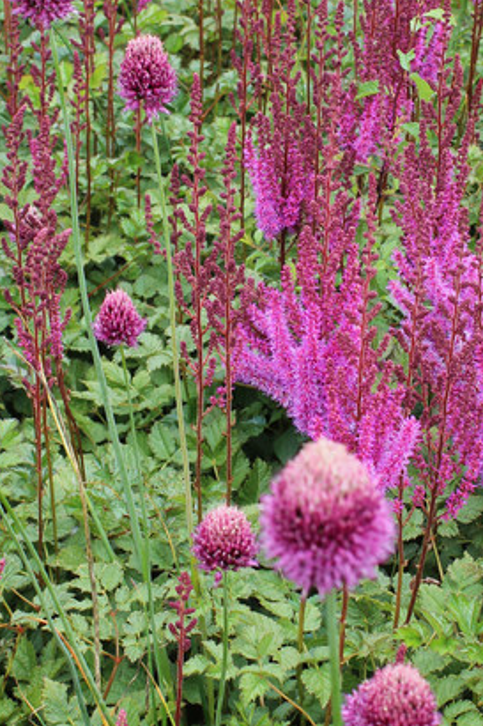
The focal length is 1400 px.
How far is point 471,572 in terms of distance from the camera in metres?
2.59

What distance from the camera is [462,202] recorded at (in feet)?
10.1

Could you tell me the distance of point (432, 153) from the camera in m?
3.55

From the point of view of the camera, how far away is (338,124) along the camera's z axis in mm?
2808

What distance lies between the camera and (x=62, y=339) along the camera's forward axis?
3.00 m

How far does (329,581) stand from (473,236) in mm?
2457

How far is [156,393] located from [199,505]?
0.43 m

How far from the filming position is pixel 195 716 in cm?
268

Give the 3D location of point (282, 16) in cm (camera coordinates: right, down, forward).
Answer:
(12, -101, 406)

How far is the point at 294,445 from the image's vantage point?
3.06 metres

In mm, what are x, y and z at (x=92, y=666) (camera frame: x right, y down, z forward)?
(-268, 547, 2588)

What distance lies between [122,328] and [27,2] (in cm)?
61

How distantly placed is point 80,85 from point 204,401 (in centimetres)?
101

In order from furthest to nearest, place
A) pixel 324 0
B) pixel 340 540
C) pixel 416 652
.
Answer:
pixel 324 0 > pixel 416 652 > pixel 340 540

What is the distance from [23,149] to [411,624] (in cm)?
135

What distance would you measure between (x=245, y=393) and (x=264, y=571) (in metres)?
0.63

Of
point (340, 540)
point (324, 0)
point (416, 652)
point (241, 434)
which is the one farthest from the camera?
point (324, 0)

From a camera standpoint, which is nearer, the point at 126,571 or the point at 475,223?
the point at 126,571

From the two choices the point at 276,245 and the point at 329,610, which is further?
the point at 276,245

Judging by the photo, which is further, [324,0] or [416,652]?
[324,0]

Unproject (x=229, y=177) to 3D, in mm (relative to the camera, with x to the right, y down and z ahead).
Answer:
(-22, -331, 2495)

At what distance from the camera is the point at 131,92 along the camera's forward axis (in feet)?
9.03

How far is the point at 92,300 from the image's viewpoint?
3.51 meters
